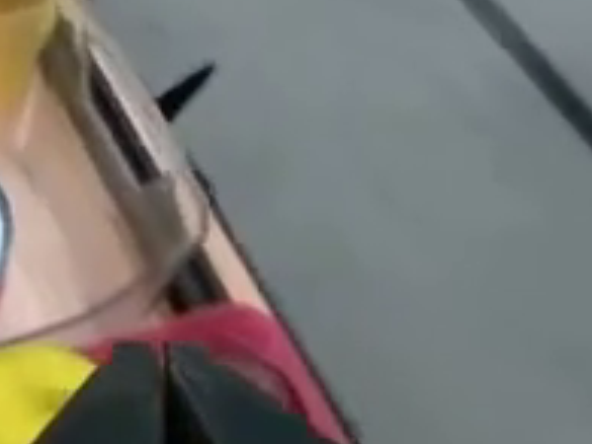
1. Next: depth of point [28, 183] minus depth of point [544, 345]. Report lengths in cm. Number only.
-122
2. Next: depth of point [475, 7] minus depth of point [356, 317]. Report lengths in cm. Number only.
59
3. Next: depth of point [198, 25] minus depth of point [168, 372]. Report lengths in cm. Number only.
179
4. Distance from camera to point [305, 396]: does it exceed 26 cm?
Yes.
